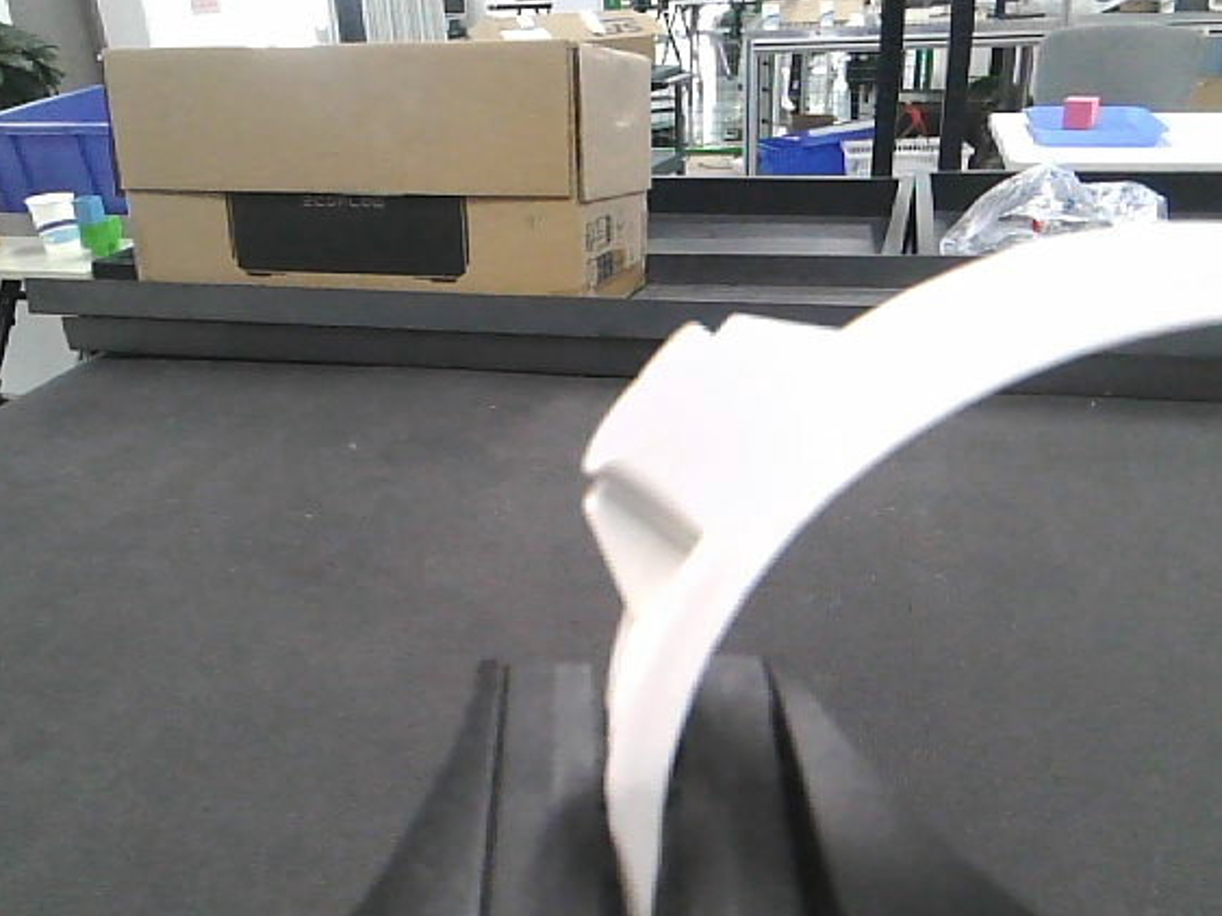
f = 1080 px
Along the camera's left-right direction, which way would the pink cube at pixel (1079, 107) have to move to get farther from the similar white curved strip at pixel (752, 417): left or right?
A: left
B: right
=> B
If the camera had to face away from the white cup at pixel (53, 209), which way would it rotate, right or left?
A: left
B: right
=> B
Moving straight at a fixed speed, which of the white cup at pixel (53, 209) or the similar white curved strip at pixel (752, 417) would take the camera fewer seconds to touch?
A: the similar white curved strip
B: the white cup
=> A
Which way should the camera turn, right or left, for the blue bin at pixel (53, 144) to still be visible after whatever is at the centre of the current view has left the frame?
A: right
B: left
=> B
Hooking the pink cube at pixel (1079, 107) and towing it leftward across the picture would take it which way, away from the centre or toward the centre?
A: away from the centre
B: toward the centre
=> B
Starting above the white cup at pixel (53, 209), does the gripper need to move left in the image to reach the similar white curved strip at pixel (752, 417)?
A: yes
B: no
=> B
